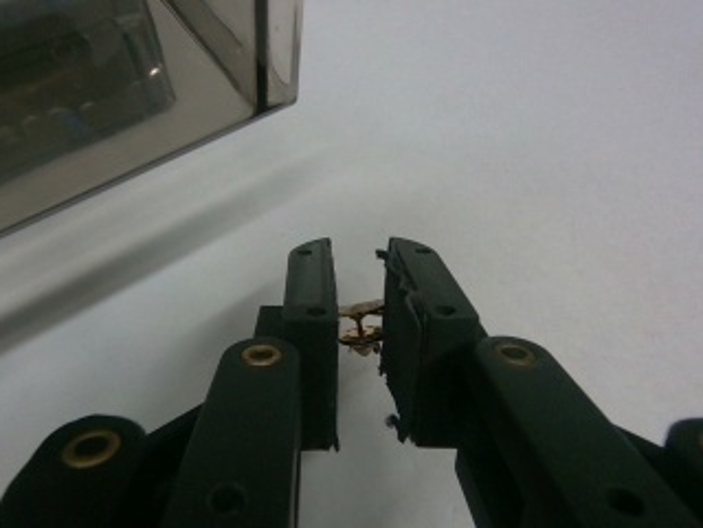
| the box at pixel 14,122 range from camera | 11.8 cm |
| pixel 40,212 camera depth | 14.1 cm |
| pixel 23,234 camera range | 13.7 cm |
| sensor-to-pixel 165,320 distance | 12.9 cm |
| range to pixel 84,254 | 13.6 cm |
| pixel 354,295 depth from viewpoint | 12.8 cm |
